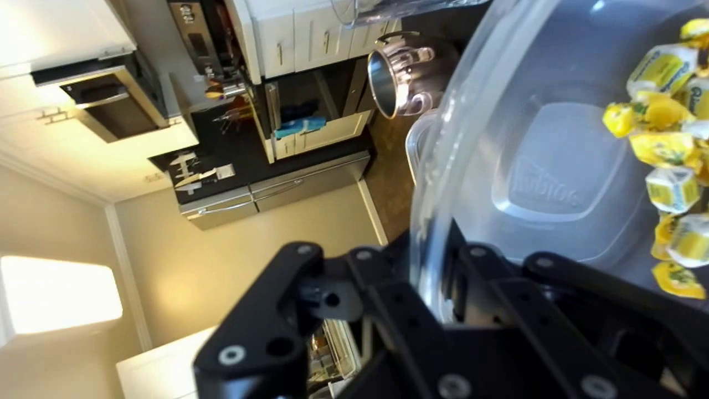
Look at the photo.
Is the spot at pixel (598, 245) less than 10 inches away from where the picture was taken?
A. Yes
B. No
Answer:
A
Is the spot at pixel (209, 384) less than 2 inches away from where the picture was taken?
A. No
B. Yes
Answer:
A
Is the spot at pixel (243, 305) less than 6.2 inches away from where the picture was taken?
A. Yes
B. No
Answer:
A
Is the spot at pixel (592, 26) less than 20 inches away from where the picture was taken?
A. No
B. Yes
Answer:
B
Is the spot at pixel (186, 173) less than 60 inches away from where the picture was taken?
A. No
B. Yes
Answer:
A
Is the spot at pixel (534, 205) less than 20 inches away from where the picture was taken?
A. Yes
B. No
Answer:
A
